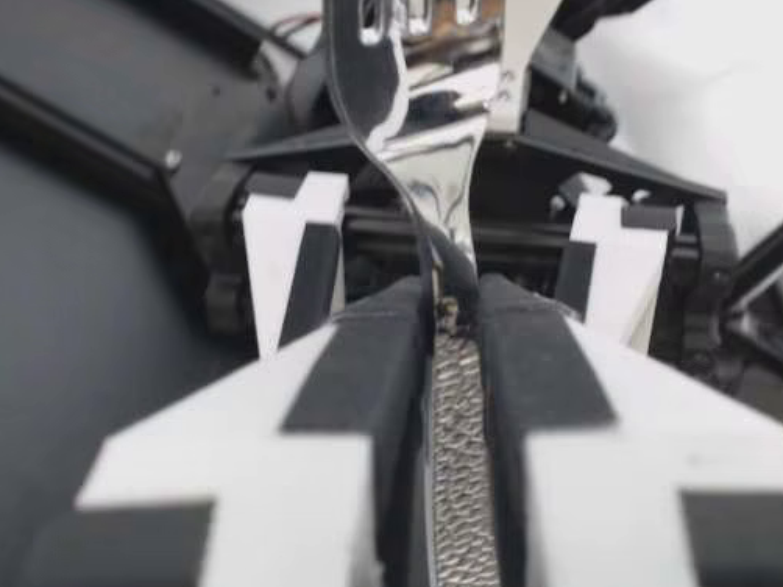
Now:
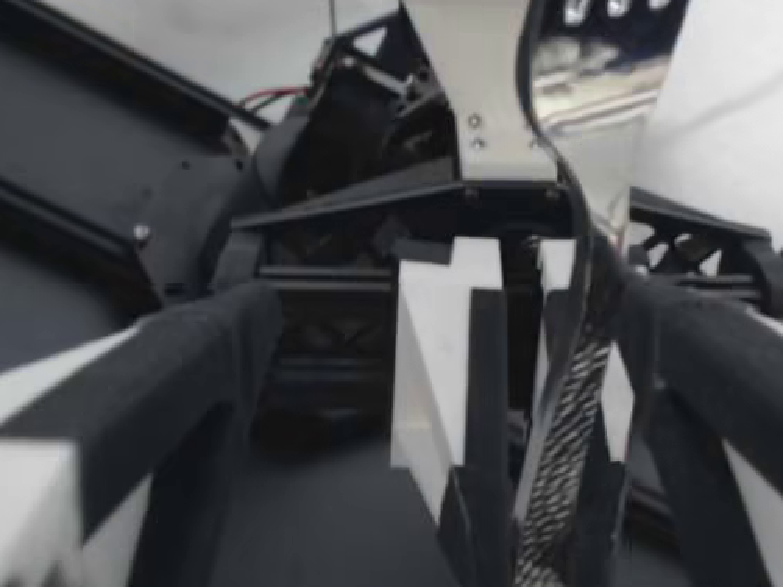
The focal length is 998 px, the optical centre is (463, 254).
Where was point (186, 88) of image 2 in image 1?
[218, 10]
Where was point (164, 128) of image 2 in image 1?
[195, 50]
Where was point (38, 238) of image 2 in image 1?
[69, 158]
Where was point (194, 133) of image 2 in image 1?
[224, 56]
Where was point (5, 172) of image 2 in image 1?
[38, 89]
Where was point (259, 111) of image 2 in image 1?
[290, 38]
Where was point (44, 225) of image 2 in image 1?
[76, 146]
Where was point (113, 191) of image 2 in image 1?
[143, 113]
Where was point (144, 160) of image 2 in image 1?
[174, 82]
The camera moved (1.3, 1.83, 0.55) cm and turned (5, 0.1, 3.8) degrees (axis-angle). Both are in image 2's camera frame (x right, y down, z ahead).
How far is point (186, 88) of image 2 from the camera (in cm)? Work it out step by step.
Same point in image 1: (218, 10)
Lens distortion: small
Corrected for the turn = (218, 10) rotated by (-5, -0.1, -3.8) degrees = (208, 117)
Parallax in y = 117 − 88 = 29 px
Pixels from centre = 117 − 254 = -137 px
Depth = (focal length × move down − pixels from centre × move ahead) ÷ parallax = (998 × 1.83 − (-137) × 0.55) ÷ 29 = (1826.34 − (-75.35)) ÷ 29 = 1901.69 ÷ 29 = 65.6 cm
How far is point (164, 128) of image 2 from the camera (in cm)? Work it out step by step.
Same point in image 1: (195, 50)
Lens distortion: small
Corrected for the turn = (195, 50) rotated by (-5, -0.1, -3.8) degrees = (187, 157)
Parallax in y = 157 − 128 = 29 px
Pixels from centre = 157 − 254 = -97 px
Depth = (focal length × move down − pixels from centre × move ahead) ÷ parallax = (998 × 1.83 − (-97) × 0.55) ÷ 29 = (1826.34 − (-53.35)) ÷ 29 = 1879.69 ÷ 29 = 64.8 cm
